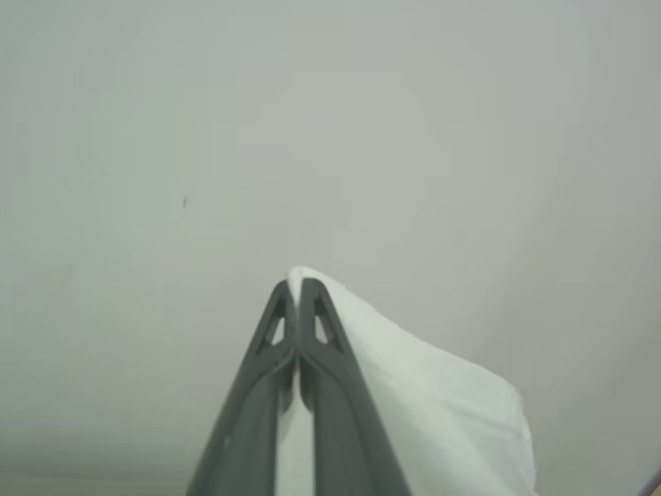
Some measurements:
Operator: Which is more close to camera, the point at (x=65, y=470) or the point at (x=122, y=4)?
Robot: the point at (x=122, y=4)
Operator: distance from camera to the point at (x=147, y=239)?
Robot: 43.1 cm
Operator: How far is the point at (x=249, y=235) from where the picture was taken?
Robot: 47.2 cm
